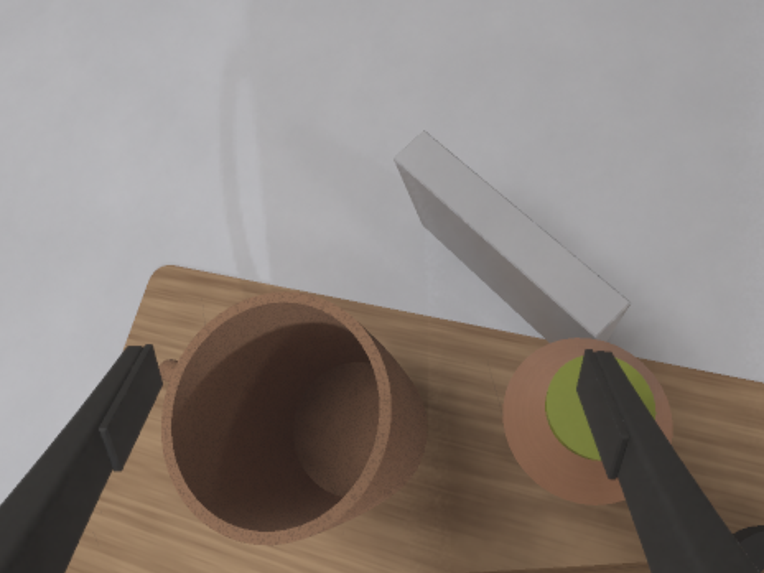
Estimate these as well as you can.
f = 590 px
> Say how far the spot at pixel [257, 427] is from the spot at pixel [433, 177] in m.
0.158
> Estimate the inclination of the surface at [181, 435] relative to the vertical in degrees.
1
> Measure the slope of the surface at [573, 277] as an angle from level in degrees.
0
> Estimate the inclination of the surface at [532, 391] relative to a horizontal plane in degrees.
62
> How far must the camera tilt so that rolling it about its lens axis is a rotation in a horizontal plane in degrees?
21
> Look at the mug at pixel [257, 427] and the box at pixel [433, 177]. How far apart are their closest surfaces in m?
0.066
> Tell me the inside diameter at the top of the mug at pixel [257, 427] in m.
0.086
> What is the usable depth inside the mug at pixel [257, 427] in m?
0.121
